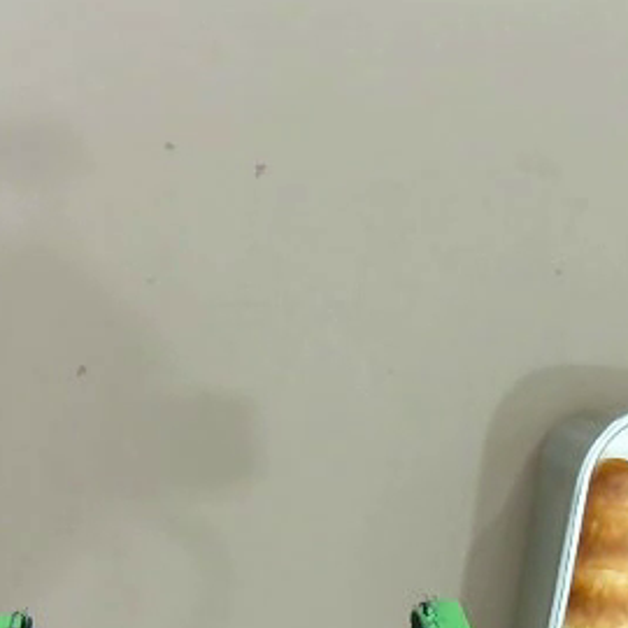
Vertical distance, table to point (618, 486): 3.1 centimeters
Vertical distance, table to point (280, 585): 0.0 centimeters
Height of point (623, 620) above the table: 4.8 centimeters
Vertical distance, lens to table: 30.6 centimeters
